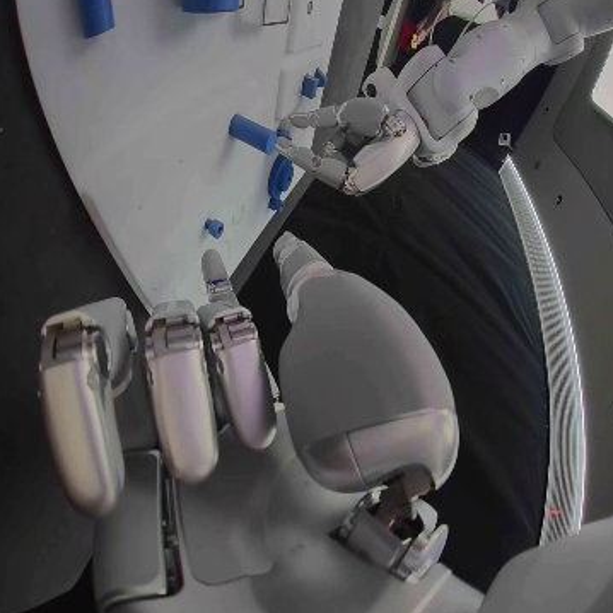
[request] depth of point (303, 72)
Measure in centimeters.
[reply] 23.2 centimeters or so.
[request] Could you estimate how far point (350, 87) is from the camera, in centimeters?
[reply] I'd say 52.5 centimeters.
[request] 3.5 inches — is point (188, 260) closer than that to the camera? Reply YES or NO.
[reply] NO
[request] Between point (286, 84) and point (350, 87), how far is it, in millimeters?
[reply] 454 millimeters or so.
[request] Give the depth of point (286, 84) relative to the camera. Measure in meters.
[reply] It's 0.209 meters away.
